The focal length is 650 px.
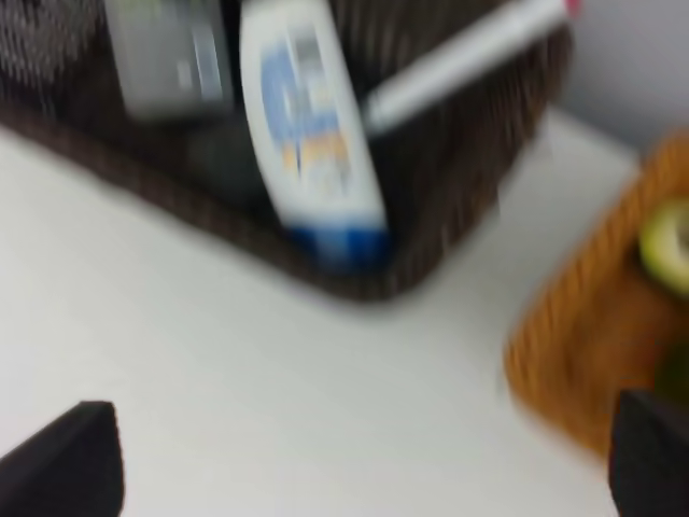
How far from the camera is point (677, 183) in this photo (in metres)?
0.34

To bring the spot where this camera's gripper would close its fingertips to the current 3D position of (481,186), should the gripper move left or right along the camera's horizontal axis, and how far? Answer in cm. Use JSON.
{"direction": "right", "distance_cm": 5.9}

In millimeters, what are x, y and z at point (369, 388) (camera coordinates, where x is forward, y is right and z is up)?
(360, 16, -69)

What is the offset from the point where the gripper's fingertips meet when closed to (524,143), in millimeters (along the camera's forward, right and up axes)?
(185, 81, 86)

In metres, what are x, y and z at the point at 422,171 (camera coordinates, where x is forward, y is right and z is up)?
(0.388, 0.049, 0.055)

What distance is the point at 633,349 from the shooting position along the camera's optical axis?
34.8cm

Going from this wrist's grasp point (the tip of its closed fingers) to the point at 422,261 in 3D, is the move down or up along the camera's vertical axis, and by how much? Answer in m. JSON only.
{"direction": "up", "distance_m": 0.031}

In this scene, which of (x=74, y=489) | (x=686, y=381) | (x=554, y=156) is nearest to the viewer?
(x=74, y=489)

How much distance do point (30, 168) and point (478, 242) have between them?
0.893 ft

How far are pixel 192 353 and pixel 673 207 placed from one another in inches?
10.65

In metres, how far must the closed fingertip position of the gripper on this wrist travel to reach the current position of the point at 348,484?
0.24

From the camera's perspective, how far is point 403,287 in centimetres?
28.1

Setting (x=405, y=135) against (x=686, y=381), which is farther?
(x=405, y=135)

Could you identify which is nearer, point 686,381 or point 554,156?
point 686,381

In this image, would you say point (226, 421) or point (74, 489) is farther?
point (226, 421)

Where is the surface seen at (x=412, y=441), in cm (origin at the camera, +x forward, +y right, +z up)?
(35.3, 3.9, -9.6)

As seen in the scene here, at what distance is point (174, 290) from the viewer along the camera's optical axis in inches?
14.79

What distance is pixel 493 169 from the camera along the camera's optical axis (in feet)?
0.97

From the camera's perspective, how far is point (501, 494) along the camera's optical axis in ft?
1.14

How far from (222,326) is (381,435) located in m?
0.11

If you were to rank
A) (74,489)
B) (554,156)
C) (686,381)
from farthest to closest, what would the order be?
(554,156) > (686,381) > (74,489)

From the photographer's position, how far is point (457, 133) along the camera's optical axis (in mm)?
391

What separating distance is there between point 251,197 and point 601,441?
0.23m

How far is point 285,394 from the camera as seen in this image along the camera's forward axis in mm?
360

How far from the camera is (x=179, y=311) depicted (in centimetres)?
37.2

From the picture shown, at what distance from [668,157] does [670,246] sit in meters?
0.04

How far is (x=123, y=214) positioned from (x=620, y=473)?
332mm
